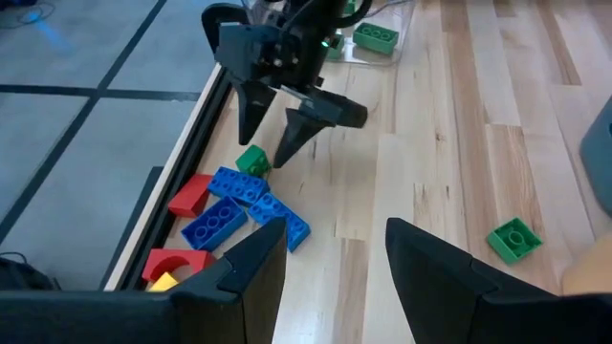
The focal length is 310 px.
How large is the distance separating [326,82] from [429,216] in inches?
9.71

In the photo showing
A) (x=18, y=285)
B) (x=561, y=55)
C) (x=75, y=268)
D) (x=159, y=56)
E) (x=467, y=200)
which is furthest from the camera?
(x=159, y=56)

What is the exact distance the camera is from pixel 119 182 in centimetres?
145.1

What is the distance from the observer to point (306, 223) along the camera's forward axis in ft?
1.06

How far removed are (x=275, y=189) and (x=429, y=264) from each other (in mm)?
306

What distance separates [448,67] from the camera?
0.45 metres

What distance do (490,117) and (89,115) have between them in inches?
78.10

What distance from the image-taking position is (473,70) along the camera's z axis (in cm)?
44.6

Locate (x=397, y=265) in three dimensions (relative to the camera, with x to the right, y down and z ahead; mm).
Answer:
(26, 27, 92)

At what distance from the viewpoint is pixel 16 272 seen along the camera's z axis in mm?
1084

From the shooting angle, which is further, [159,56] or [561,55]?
[159,56]

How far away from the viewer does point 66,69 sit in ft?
6.45

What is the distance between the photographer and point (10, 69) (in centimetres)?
202.9

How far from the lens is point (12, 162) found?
62.31 inches

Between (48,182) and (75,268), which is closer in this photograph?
(75,268)

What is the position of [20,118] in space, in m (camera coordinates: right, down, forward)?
(-1.653, -0.321, 1.755)
